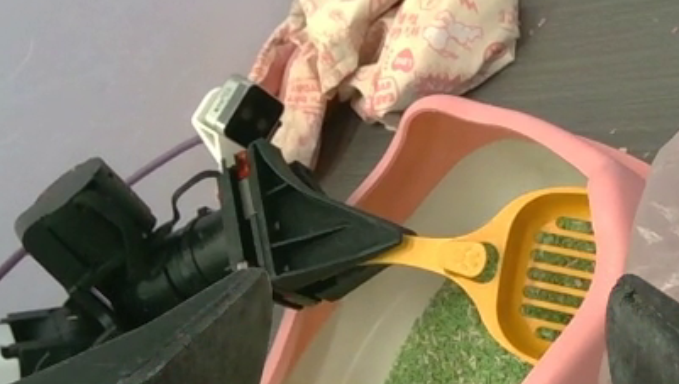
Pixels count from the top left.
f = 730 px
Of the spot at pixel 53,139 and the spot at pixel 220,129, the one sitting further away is the spot at pixel 53,139.
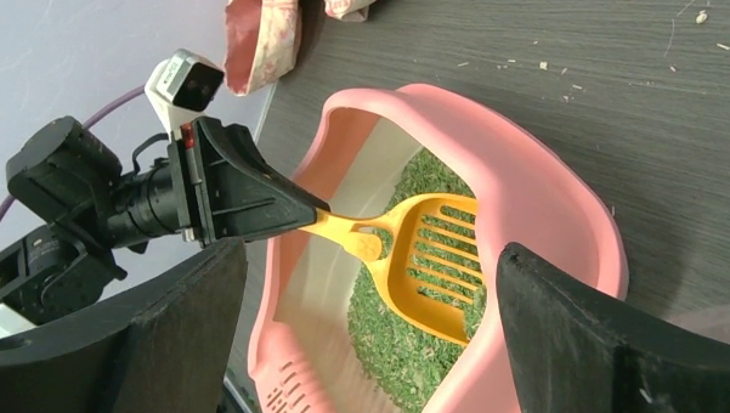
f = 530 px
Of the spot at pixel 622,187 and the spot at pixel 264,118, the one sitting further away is the spot at pixel 264,118.
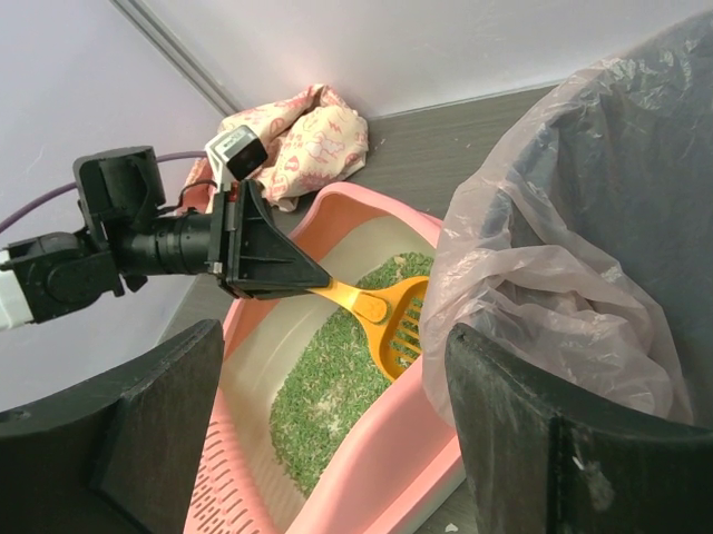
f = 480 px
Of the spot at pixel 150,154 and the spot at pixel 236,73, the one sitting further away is the spot at pixel 236,73.
